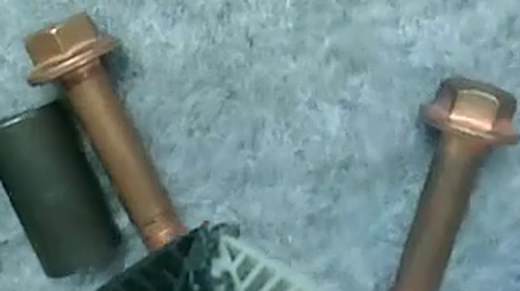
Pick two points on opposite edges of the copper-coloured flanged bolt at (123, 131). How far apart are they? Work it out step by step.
Actual size ≈ 4.3 cm
Edge pixels: (49, 27), (167, 194)
Apparent size = √((167 − 49)² + (194 − 27)²) = 204 px
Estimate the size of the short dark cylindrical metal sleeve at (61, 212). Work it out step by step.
Actual size ≈ 3.4 cm
Edge pixels: (20, 114), (84, 267)
Apparent size = √((84 − 20)² + (267 − 114)²) = 166 px
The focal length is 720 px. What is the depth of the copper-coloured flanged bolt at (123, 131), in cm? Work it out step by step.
Depth = focal length × actual size / apparent size = 720 × 4.3 / 204 = 15.2 cm
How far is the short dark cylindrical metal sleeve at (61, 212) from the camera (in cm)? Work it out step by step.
Depth = focal length × actual size / apparent size = 720 × 3.4 / 166 = 14.7 cm
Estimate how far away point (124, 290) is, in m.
0.113
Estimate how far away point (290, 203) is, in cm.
16.0
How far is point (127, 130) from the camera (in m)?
0.150
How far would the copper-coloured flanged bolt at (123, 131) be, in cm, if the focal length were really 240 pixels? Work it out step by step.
Depth = focal length × actual size / apparent size = 240 × 4.3 / 204 = 5.1 cm
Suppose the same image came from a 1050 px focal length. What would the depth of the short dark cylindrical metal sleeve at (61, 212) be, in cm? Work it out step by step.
Depth = focal length × actual size / apparent size = 1050 × 3.4 / 166 = 21.5 cm
